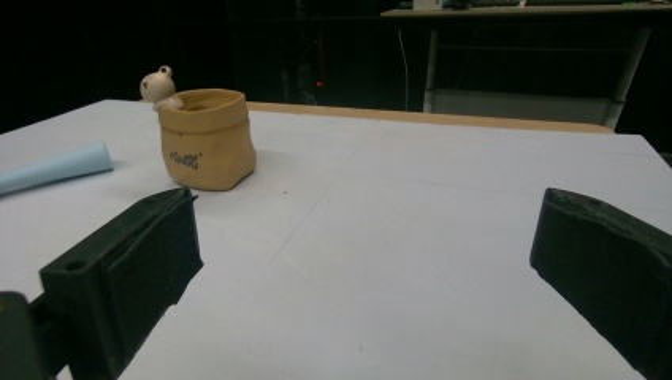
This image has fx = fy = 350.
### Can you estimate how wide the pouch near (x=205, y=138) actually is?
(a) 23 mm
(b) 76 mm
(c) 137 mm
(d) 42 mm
(b)

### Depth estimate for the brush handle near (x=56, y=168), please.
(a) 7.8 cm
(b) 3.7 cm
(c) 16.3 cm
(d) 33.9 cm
(d)

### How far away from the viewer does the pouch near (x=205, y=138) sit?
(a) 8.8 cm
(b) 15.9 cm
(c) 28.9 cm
(c)

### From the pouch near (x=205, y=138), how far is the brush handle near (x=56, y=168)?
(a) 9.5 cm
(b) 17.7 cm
(b)

